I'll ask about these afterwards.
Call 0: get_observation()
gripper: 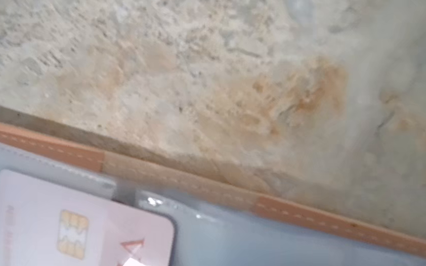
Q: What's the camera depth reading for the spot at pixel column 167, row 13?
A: About 3.7 inches
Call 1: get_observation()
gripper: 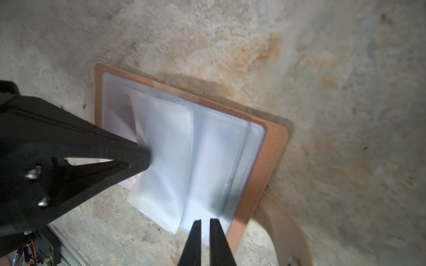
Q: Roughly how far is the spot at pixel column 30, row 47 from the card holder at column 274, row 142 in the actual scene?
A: About 11.9 inches
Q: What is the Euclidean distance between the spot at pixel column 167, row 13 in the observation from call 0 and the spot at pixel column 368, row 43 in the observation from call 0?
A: About 2.0 inches
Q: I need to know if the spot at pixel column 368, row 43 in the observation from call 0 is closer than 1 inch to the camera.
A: No
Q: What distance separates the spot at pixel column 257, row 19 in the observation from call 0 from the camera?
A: About 3.6 inches
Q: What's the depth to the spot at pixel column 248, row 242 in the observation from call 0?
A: About 3.5 inches
